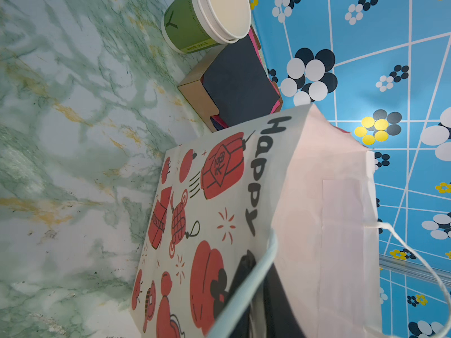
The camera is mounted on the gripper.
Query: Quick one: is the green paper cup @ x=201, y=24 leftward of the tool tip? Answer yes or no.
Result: Yes
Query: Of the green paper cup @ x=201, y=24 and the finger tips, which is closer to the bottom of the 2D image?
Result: The finger tips are closer to the bottom edge than the green paper cup @ x=201, y=24.
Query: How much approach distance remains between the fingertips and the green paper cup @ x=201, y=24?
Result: 23.9 cm in the pointing direction.
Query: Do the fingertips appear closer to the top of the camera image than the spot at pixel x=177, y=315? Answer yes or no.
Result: Yes.
